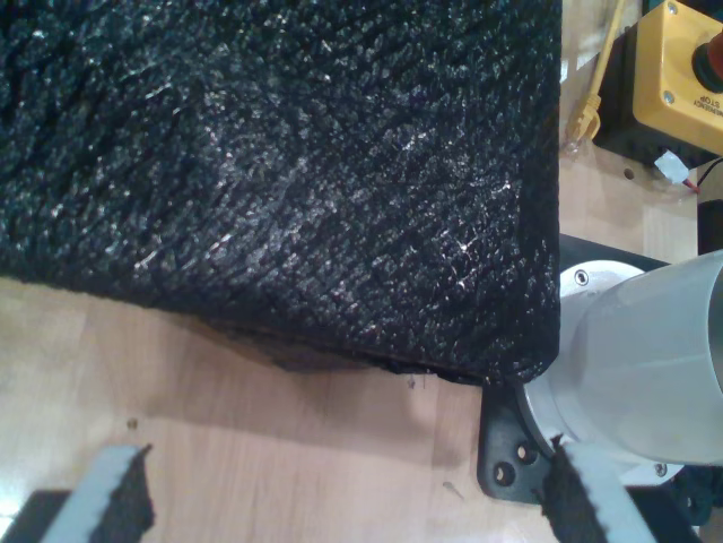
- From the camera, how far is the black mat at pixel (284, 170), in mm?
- 239 mm
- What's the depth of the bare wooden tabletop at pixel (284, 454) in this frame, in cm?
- 31.4 cm
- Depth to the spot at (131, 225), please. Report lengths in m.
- 0.218 m
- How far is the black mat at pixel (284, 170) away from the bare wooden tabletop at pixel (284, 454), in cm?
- 14.0 cm
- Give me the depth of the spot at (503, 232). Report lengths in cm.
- 26.8 cm
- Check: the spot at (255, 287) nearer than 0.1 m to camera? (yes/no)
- No
